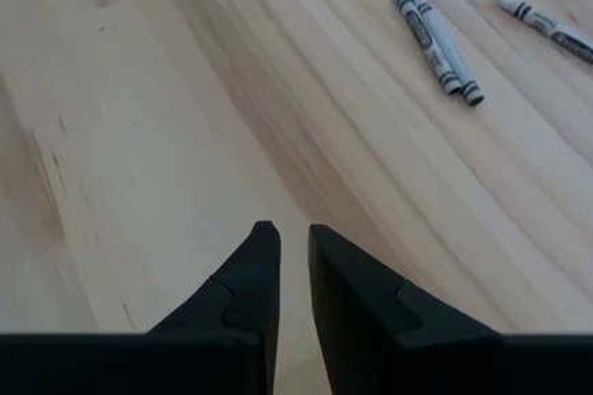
Depth aside, aligning with the grey crayon at [447, 78] needs a move of nine centimetres right and one centimetre up.
The forward distance from the fingertips along the approach axis to the grey crayon at [447, 78] is fifteen centimetres.
